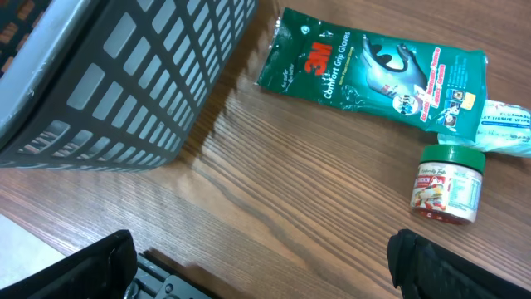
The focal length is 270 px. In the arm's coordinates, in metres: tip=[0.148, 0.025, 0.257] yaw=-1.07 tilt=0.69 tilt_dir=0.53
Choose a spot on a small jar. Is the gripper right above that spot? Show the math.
Small jar: at (446, 189)
Going straight down, the gripper lands at: (269, 223)
Gap right in the image ~ 0.203 m
Gap up in the image ~ 0.039 m
Image right, in the arm's axes = (cos(yaw), sin(yaw)) = (cos(-1.07), sin(-1.07)) = (0.480, -0.877)
Image up, in the arm's axes = (-sin(yaw), cos(yaw)) = (0.877, 0.480)
Move = gap right * image right + gap up * image up = 0.203 * (0.480, -0.877) + 0.039 * (0.877, 0.480) = (0.132, -0.159) m
Target = tip + move = (0.148, 0.025) + (0.132, -0.159) = (0.280, -0.134) m
Length of the move = sqrt(0.132**2 + (-0.159)**2) = 0.207 m
Lined up (within 0.02 m)? 0.207 >= 0.02, so no
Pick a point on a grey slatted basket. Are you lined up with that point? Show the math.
Grey slatted basket: at (114, 102)
Going straight down, the gripper lands at: (269, 223)
Gap right in the image ~ -0.105 m
Gap up in the image ~ 0.085 m
Image right, in the arm's axes = (cos(yaw), sin(yaw)) = (cos(-1.07), sin(-1.07)) = (0.480, -0.877)
Image up, in the arm's axes = (-sin(yaw), cos(yaw)) = (0.877, 0.480)
Move = gap right * image right + gap up * image up = -0.105 * (0.480, -0.877) + 0.085 * (0.877, 0.480) = (0.024, 0.133) m
Target = tip + move = (0.148, 0.025) + (0.024, 0.133) = (0.172, 0.158) m
Length of the move = sqrt(0.024**2 + 0.133**2) = 0.135 m
Lined up (within 0.02 m)? 0.135 >= 0.02, so no
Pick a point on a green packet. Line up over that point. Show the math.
Green packet: at (404, 80)
Going straight down, the gripper lands at: (269, 223)
Gap right in the image ~ 0.185 m
Gap up in the image ~ 0.192 m
Image right, in the arm's axes = (cos(yaw), sin(yaw)) = (cos(-1.07), sin(-1.07)) = (0.480, -0.877)
Image up, in the arm's axes = (-sin(yaw), cos(yaw)) = (0.877, 0.480)
Move = gap right * image right + gap up * image up = 0.185 * (0.480, -0.877) + 0.192 * (0.877, 0.480) = (0.257, -0.070) m
Target = tip + move = (0.148, 0.025) + (0.257, -0.070) = (0.405, -0.045) m
Length of the move = sqrt(0.257**2 + (-0.070)**2) = 0.266 m
Lined up before moving (within 0.02 m)? 0.266 >= 0.02, so no
